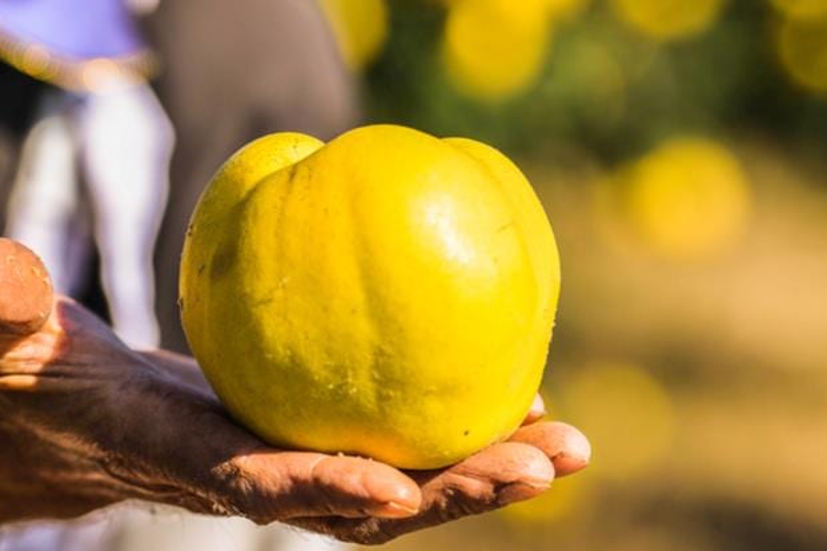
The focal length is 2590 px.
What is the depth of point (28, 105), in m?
0.933
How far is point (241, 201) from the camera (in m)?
0.674
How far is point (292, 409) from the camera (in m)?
0.666
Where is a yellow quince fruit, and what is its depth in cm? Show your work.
Position in the image: (370, 293)
Edge pixels: (184, 258), (551, 328)
Size in the image = sqrt((551 - 184)**2 + (328 - 258)**2) = 374 px
Physical size ~ 9.5 cm
Distance = focal length * physical size / size in the image = 2590 * 9.5 / 374 = 65.8 cm
